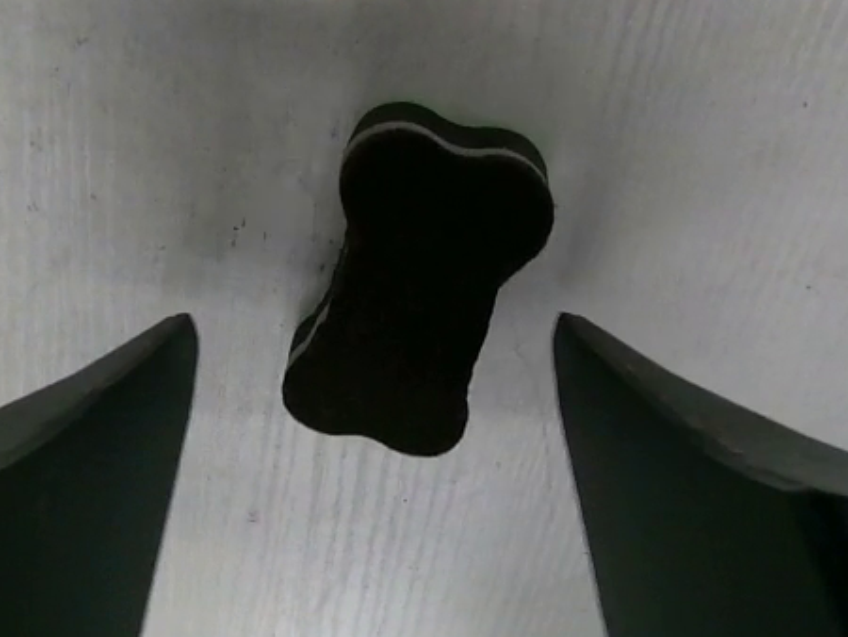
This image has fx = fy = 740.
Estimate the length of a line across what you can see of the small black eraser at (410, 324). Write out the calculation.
Actual size ≈ 6.9 cm
Endpoints: (378, 441), (466, 127)
Size in pixels = √((466 − 378)² + (441 − 127)²) = 326 px
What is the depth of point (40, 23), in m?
0.142
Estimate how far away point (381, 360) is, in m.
0.149
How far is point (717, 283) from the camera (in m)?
0.160
